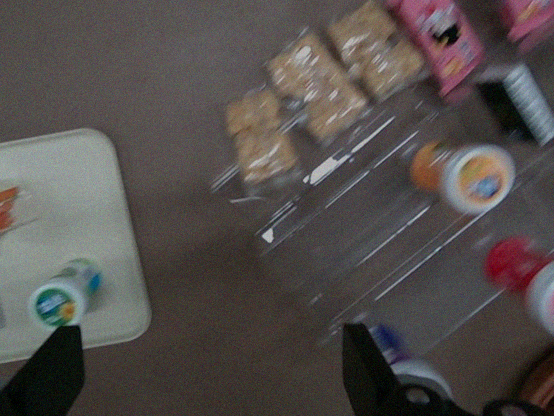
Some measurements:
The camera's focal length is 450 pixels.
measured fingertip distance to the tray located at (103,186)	41.0 cm
